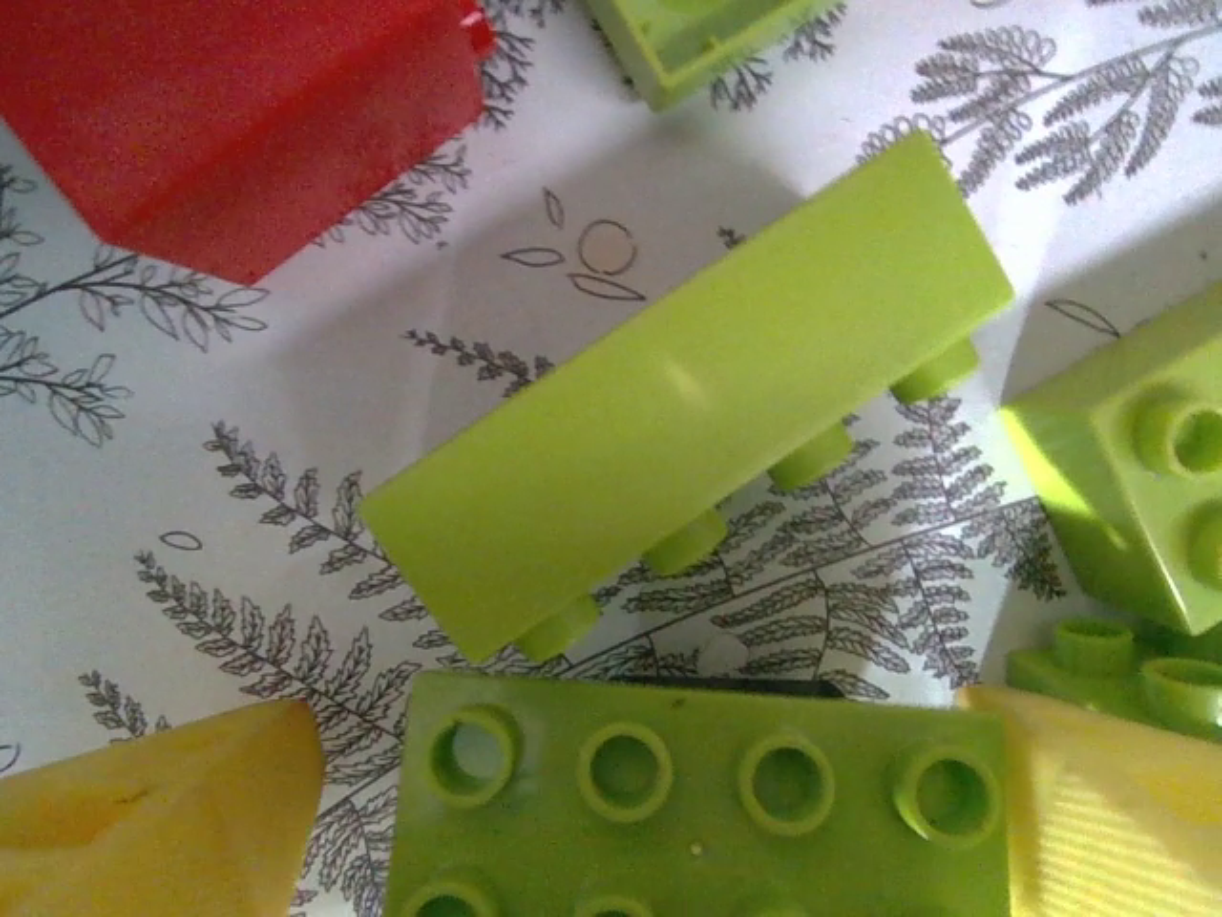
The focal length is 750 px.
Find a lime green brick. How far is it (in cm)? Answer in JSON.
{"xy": [558, 797], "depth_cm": 7.3}
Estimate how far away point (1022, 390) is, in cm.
10.5
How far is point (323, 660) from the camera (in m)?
0.101
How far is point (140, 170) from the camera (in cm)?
6.4
